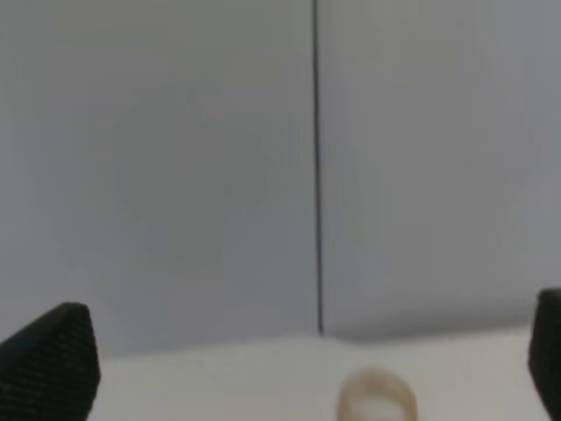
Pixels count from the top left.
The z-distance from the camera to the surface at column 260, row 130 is 45.3 centimeters.
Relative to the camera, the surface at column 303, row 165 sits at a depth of 46.9 centimeters.
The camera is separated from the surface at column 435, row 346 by 50.7 centimeters.
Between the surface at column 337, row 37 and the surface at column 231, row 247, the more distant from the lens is the surface at column 231, row 247.
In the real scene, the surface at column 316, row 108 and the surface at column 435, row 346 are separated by 25.0 centimeters, point to point.
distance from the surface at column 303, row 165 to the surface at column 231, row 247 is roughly 10.3 centimeters
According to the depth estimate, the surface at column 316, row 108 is 45.2 centimeters from the camera.
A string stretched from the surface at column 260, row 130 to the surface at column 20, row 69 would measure 19.2 centimeters.
